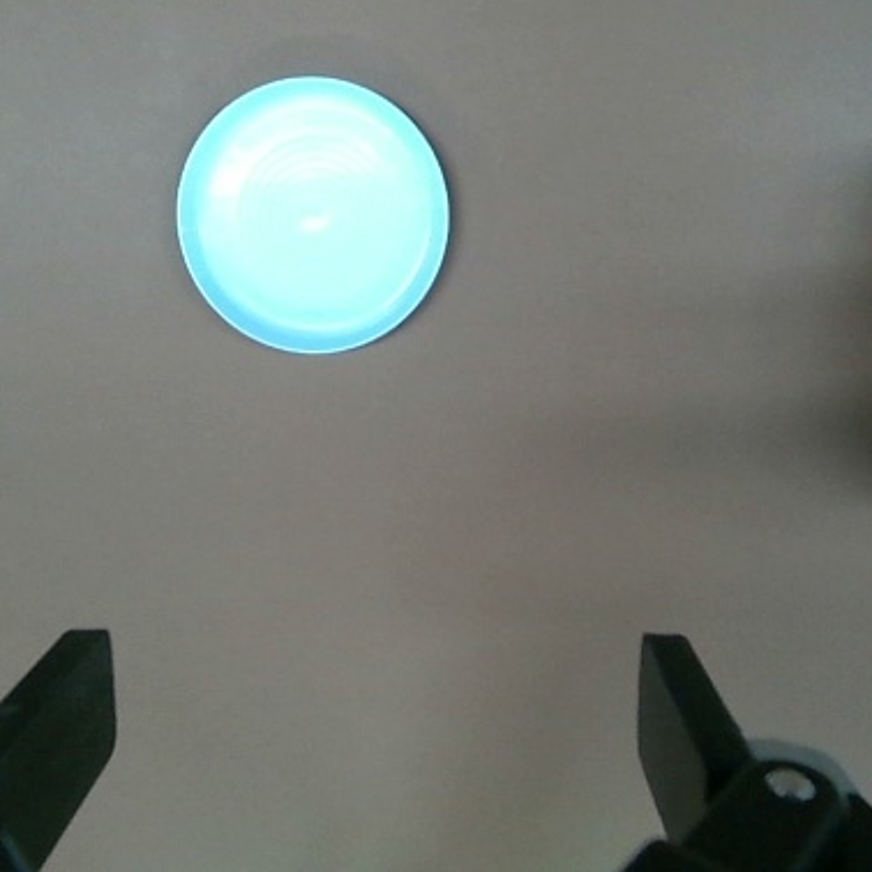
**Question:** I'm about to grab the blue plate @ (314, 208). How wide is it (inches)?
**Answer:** 7.2in

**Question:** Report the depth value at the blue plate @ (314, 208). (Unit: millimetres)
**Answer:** 610mm

